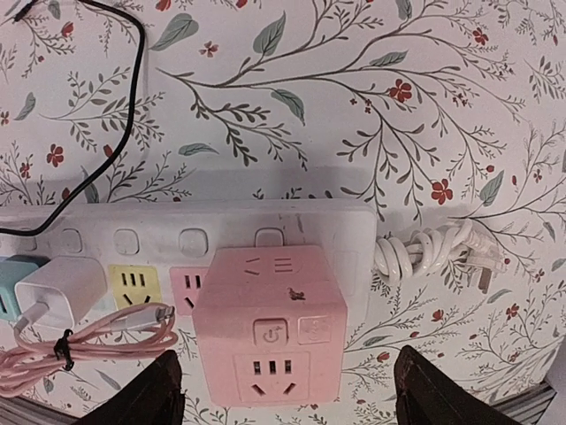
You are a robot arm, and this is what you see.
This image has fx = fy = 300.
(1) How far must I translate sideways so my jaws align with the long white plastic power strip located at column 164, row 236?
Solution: Left 0.068 metres
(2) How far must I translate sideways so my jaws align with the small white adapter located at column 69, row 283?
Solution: Left 0.119 metres
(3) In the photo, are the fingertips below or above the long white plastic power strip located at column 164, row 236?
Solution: Below
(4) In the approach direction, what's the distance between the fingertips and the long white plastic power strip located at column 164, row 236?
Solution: 0.076 metres
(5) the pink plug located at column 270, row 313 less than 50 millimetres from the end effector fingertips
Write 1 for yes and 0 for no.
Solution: 1
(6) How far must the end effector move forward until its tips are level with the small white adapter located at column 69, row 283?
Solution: 0.042 metres
